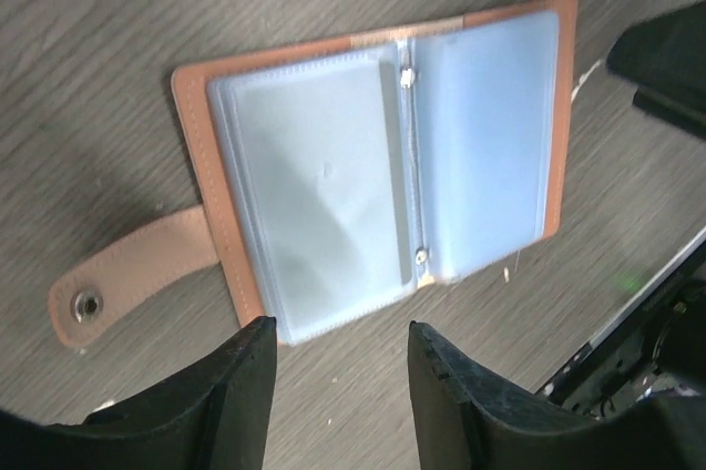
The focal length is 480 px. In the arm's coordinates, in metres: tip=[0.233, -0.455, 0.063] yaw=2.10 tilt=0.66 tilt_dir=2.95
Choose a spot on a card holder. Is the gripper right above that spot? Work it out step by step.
Card holder: at (376, 139)
Going straight down, the gripper lands at: (307, 293)
Gap right in the image ~ 0.027 m
Gap up in the image ~ 0.052 m
Image right, in the arm's axes = (cos(yaw), sin(yaw)) = (cos(2.10), sin(2.10)) = (-0.505, 0.863)
Image up, in the arm's axes = (-sin(yaw), cos(yaw)) = (-0.863, -0.505)
Move = gap right * image right + gap up * image up = 0.027 * (-0.505, 0.863) + 0.052 * (-0.863, -0.505) = (-0.059, -0.003) m
New position = tip + move = (0.233, -0.455) + (-0.059, -0.003) = (0.174, -0.458) m
Distance to move = sqrt((-0.059)**2 + (-0.003)**2) = 0.059 m
Lined up (within 0.02 m)? 0.059 >= 0.02, so no
